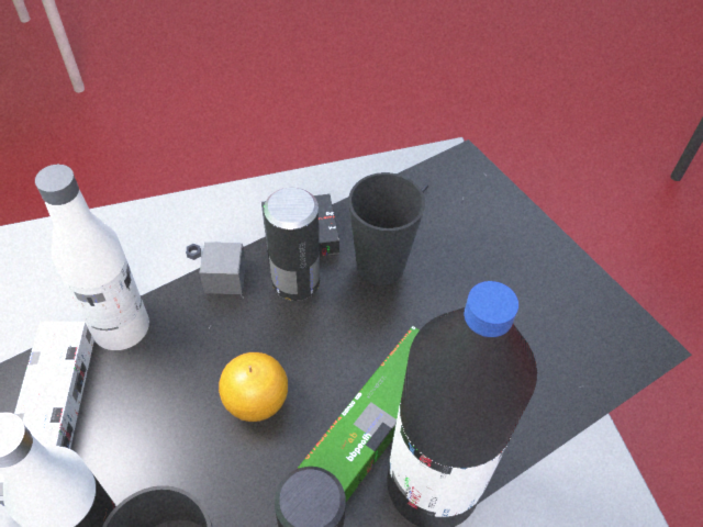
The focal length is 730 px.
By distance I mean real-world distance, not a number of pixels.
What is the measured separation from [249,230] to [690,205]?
52.97 inches

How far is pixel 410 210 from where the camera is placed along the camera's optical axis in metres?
0.780

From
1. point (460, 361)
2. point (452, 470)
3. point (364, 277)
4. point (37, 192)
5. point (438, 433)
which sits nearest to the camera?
point (460, 361)

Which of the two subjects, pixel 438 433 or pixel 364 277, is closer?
pixel 438 433

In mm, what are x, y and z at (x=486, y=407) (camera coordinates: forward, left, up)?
(467, -86, -92)

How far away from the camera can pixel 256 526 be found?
659mm

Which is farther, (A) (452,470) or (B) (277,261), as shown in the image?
(B) (277,261)

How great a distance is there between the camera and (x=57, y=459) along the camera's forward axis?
1.694 ft

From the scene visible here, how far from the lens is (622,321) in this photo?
2.614ft

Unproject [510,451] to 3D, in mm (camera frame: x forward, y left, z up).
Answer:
(706, -153, -182)

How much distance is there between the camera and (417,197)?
29.77 inches

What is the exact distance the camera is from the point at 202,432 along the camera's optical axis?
2.331ft

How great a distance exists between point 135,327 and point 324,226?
23.4 centimetres

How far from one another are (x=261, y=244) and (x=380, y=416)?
267 millimetres

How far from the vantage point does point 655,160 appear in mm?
1890

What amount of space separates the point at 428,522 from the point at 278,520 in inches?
6.50

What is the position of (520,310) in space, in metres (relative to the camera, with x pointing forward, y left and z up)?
(0.802, -0.185, -0.051)

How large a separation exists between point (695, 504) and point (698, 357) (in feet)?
1.068

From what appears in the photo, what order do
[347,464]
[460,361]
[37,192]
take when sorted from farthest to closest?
[37,192] > [347,464] > [460,361]

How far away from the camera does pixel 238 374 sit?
0.681m

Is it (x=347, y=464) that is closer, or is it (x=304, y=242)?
(x=347, y=464)

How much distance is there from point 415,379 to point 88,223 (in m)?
0.326

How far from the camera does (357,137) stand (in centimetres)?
191.5
